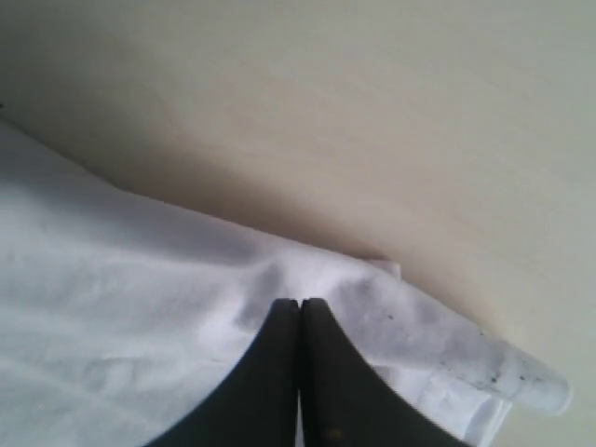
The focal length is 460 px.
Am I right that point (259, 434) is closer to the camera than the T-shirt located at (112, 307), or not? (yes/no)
yes
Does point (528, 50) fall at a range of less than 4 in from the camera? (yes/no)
no
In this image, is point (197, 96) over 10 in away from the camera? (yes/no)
no
